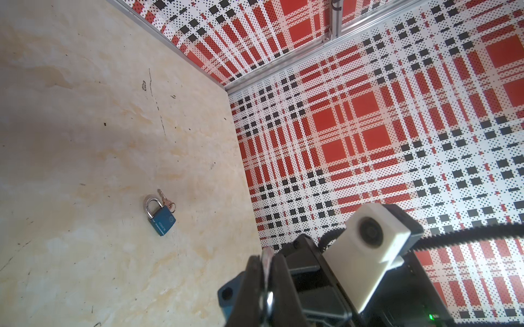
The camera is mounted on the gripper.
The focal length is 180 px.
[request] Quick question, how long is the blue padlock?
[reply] 6.5 cm
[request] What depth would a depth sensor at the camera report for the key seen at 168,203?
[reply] 35.6 cm
